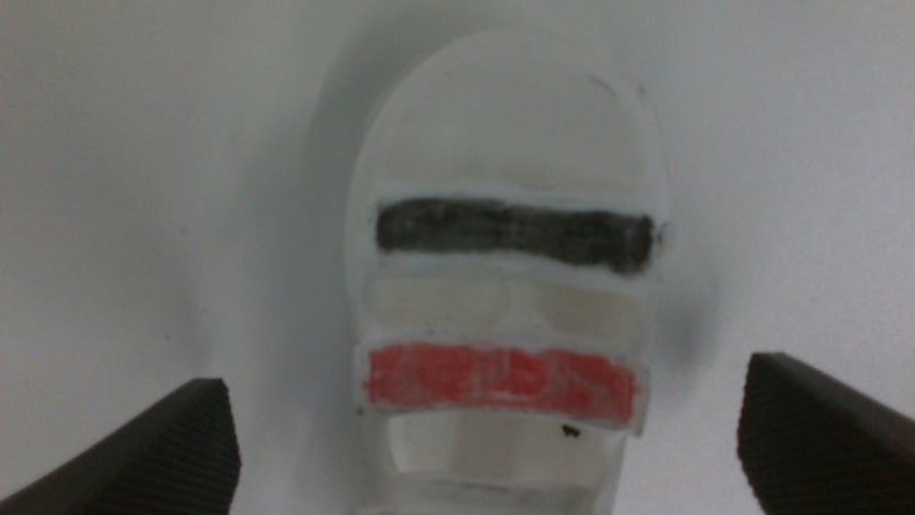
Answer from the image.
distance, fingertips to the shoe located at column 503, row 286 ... 4cm
